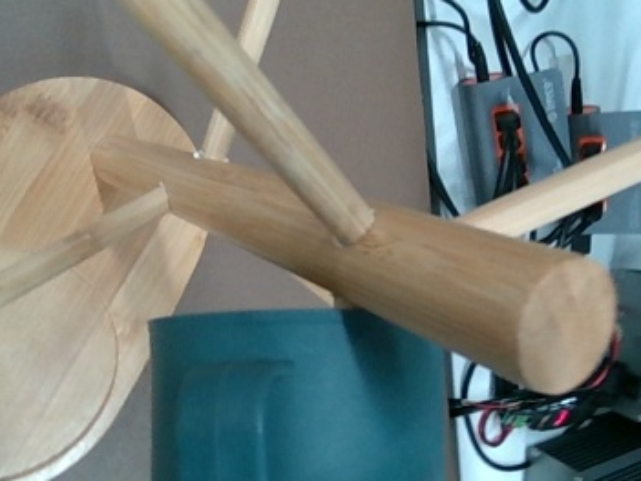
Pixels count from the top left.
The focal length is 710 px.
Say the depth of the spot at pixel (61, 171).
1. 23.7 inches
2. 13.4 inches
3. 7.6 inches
2. 13.4 inches
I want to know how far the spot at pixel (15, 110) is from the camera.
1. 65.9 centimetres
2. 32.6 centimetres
2. 32.6 centimetres
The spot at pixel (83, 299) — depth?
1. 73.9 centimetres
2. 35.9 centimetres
2. 35.9 centimetres
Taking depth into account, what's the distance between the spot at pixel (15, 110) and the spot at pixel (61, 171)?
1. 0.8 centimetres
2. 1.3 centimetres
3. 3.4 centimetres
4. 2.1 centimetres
3. 3.4 centimetres
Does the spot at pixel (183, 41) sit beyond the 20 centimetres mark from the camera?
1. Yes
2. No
2. No
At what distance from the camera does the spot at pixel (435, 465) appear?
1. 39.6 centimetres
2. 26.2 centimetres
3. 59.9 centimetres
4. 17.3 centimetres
4. 17.3 centimetres
